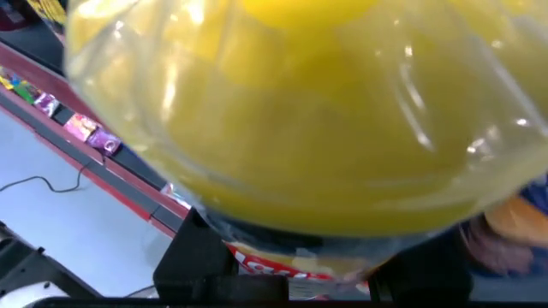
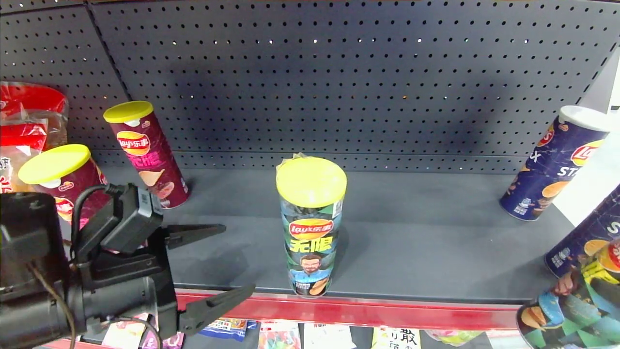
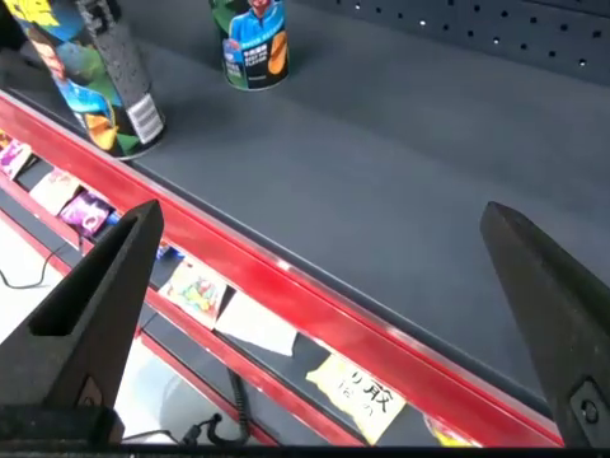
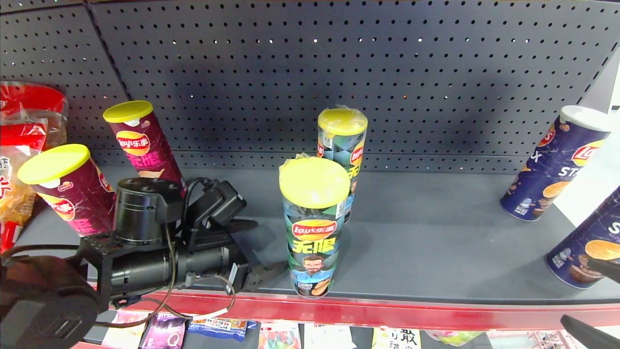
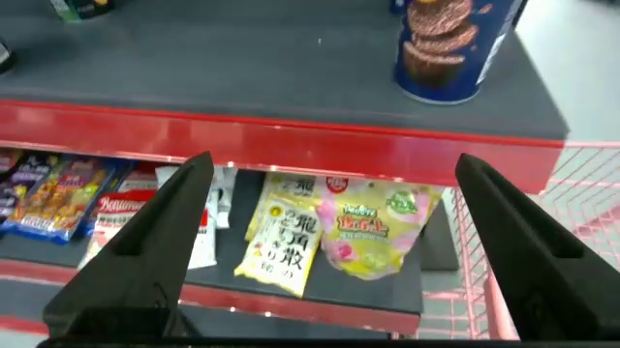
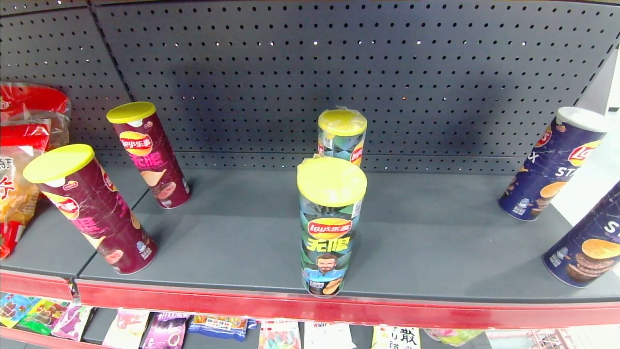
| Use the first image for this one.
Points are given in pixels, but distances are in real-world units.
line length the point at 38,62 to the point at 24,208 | 128.2 centimeters |
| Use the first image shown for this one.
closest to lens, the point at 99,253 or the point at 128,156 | The point at 128,156 |
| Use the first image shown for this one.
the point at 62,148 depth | 135.0 centimeters |
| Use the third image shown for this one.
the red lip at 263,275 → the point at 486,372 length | 14.3 centimeters |
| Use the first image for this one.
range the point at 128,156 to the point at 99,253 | 63.2 centimeters |
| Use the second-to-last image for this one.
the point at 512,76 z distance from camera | 24.2 centimeters |
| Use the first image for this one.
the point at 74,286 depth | 40.6 centimeters |
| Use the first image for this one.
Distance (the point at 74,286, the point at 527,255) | 51.8 centimeters |
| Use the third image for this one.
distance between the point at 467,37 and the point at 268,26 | 20.2 centimeters |
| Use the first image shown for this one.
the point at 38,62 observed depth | 41.1 centimeters |
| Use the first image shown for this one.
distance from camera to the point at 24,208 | 132.0 centimeters |
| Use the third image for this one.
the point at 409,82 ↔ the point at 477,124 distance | 7.6 centimeters |
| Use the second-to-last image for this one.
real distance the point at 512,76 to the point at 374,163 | 12.8 centimeters |
